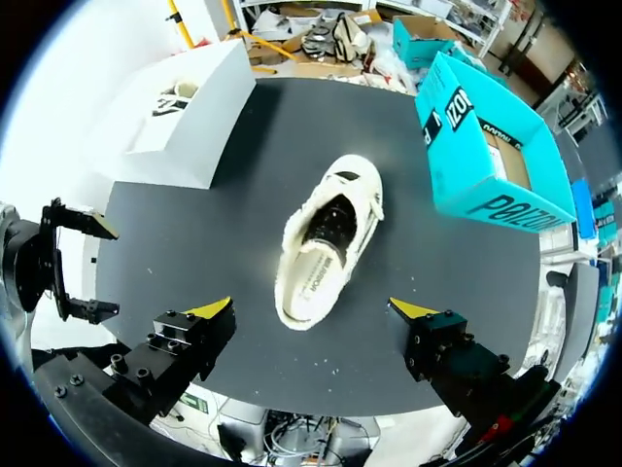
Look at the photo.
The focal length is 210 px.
Tell me if the white box located at 194,117 is beyond 12 cm from the camera.

yes

What's the front-to-back distance from the point at 275,174 to the point at 348,74, relative to the camera?

The point at 348,74 is farther by 89.3 cm.

what depth is the shoe located at 327,249 at

Its depth is about 22.0 cm.

